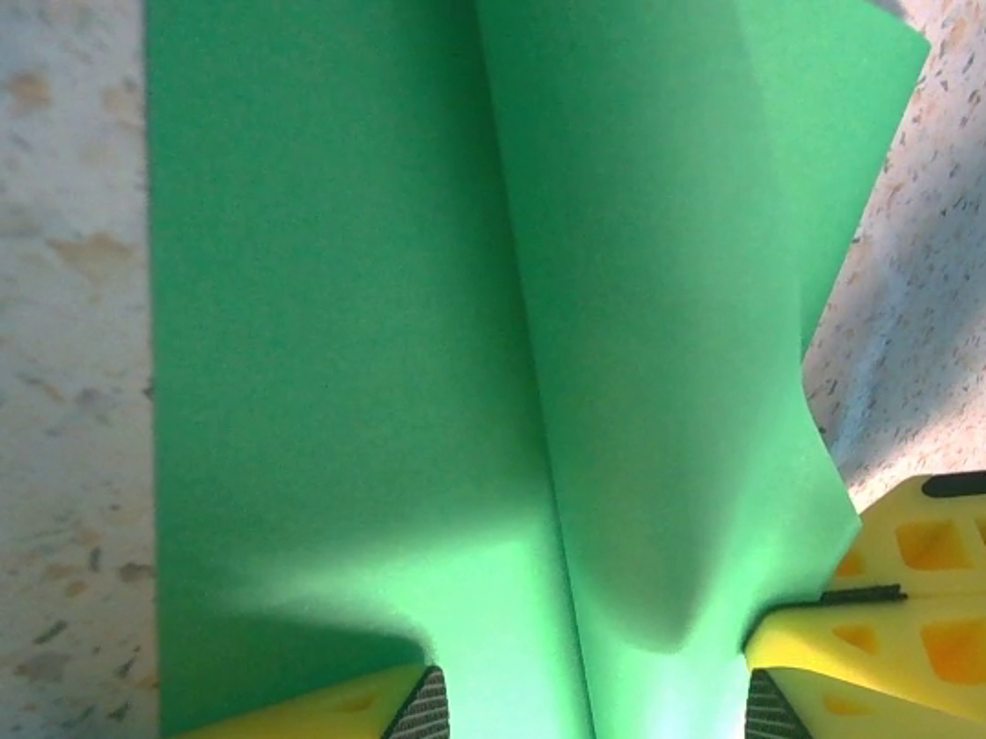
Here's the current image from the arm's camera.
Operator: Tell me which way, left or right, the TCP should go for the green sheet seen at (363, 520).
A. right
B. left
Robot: B
